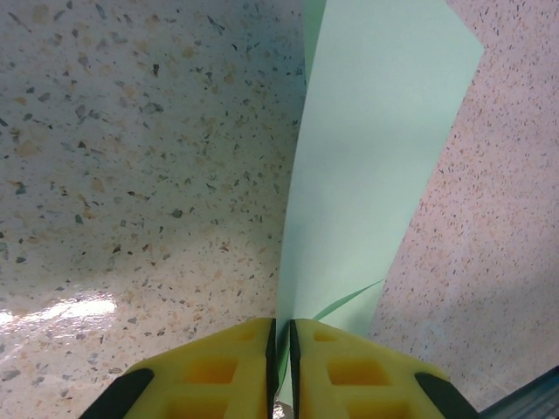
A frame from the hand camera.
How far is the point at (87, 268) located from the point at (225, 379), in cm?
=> 7 centimetres
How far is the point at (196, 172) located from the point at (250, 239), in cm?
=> 4 centimetres
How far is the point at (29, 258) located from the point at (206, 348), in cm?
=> 7 centimetres
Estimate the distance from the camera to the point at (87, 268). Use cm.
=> 11 centimetres
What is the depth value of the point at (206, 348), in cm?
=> 7 centimetres
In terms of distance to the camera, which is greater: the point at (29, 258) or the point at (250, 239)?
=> the point at (250, 239)
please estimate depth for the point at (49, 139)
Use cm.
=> 10 centimetres
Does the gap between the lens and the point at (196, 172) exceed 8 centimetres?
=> yes
